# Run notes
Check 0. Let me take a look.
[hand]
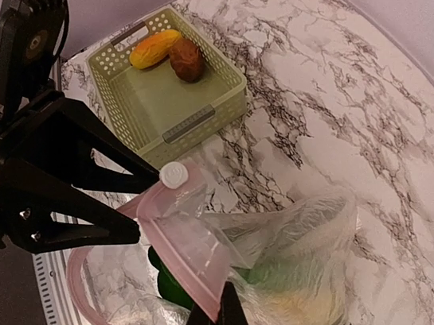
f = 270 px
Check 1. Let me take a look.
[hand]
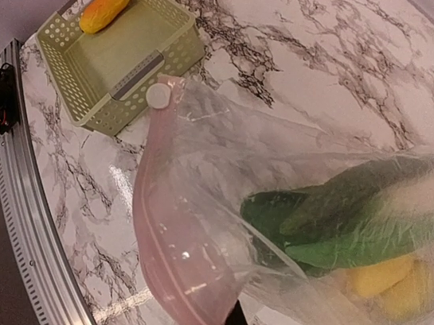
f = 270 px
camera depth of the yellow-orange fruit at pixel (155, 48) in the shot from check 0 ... 20.0 inches
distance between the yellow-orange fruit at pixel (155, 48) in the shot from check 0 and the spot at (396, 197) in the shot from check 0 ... 20.0 inches
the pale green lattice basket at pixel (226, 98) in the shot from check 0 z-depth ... 14.6 inches
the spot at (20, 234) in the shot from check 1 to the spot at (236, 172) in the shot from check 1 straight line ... 16.4 inches
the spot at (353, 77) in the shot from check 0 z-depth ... 17.1 inches
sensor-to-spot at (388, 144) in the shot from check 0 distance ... 14.9 inches
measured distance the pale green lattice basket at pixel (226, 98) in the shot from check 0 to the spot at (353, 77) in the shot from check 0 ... 9.8 inches
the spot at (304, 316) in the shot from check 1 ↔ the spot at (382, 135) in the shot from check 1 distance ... 9.4 inches
